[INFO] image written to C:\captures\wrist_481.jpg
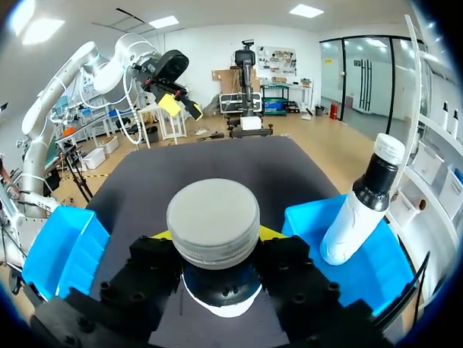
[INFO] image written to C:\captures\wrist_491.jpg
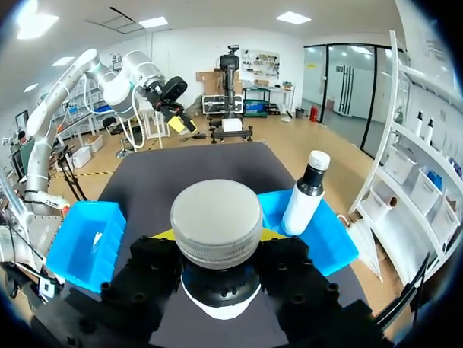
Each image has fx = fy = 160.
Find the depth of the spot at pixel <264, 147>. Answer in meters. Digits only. 0.7
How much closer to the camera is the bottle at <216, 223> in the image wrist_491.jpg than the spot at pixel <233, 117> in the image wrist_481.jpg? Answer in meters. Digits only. 3.1
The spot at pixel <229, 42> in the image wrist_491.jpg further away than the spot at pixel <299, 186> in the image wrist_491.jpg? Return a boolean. true
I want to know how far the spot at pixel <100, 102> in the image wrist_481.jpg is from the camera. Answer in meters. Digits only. 2.9
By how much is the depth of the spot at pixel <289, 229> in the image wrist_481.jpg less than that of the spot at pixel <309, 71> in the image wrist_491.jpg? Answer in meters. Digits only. 3.2
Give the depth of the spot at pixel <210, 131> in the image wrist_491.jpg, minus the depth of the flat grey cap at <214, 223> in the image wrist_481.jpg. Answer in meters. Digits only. 2.8
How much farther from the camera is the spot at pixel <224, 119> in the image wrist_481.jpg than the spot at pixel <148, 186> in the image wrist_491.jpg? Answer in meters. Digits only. 2.9
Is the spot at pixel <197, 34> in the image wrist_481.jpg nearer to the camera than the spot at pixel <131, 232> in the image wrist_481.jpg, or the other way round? spot at pixel <131, 232> in the image wrist_481.jpg
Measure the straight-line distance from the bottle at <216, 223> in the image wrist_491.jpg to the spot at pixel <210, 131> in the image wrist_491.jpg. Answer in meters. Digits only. 2.9
